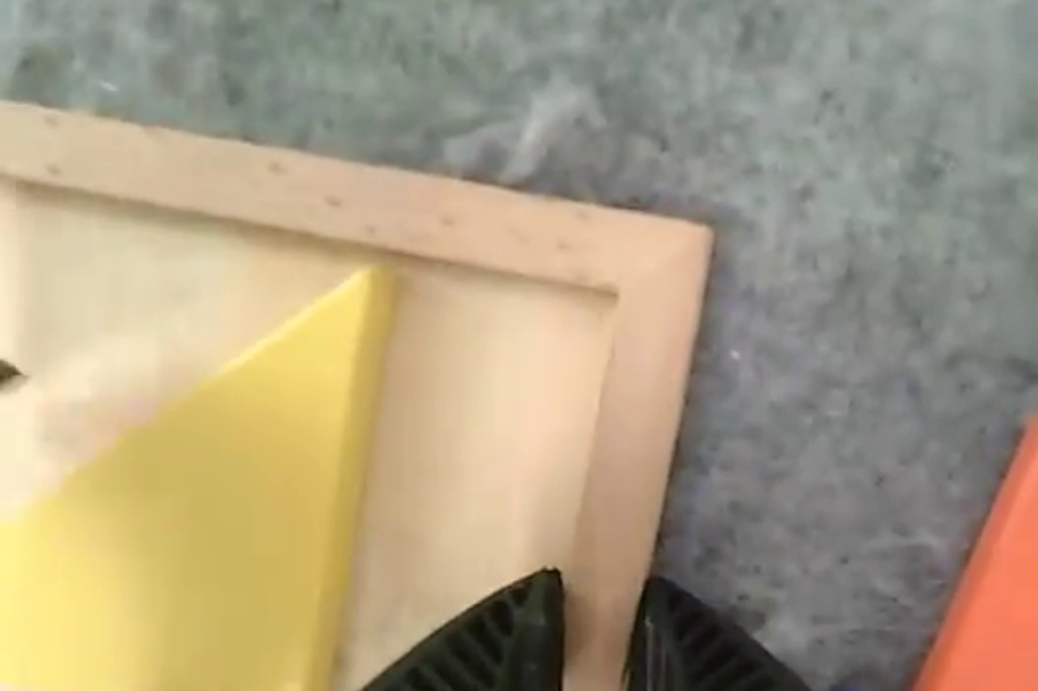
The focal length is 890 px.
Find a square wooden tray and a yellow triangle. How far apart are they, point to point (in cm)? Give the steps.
Square wooden tray: pixel (541, 344), depth ≈ 11.7 cm
Yellow triangle: pixel (172, 585), depth ≈ 12.3 cm
Difference in the image plane ≈ 6.1 cm
Depth difference = 12.3 - 11.7 = 0.6 cm
Distance = sqrt(difference in the image plane^2 + depth difference^2) = sqrt(6.1^2 + 0.6^2) = 6.1 cm
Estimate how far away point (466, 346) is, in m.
0.12
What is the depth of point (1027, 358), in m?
0.11
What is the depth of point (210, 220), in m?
0.12
